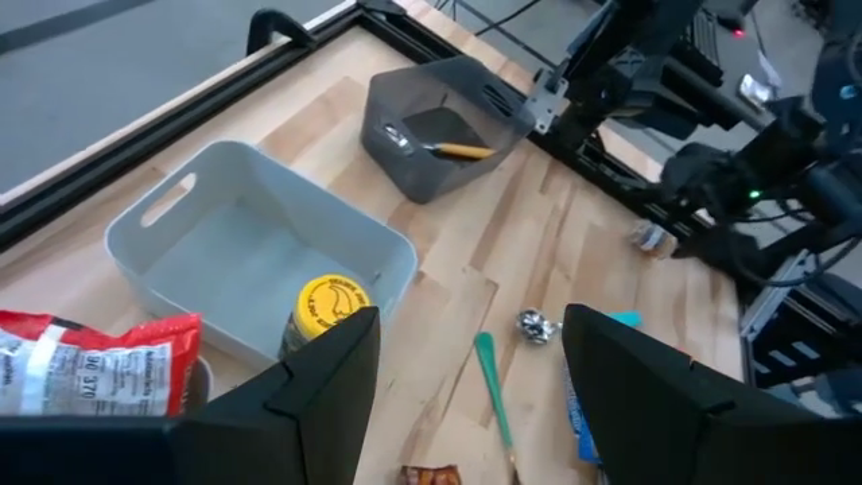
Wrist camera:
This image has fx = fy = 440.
- the yellow-capped jar at pixel (327, 309) lateral displacement: Left 3 inches
- fingertips to the yellow-capped jar at pixel (327, 309) along approach axis: 6 inches
